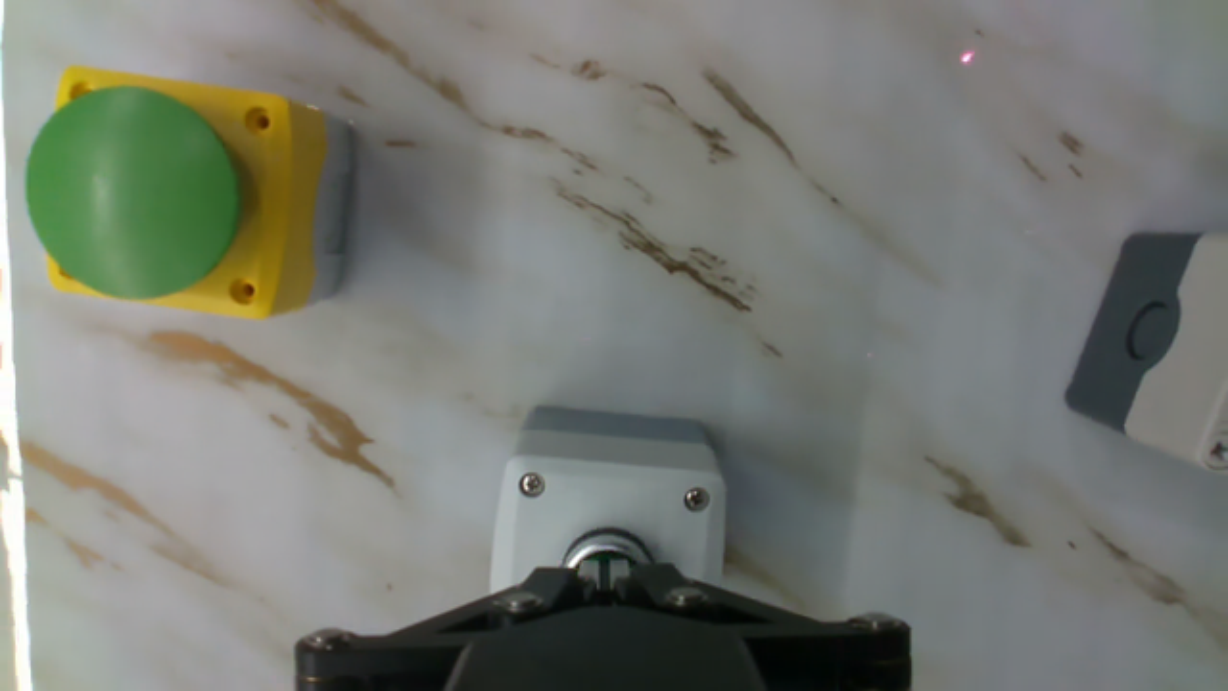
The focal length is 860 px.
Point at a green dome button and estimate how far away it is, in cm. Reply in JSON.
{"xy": [129, 171], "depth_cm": 24.3}
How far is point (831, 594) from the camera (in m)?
0.356
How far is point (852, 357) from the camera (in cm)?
34.3
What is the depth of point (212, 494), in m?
0.348
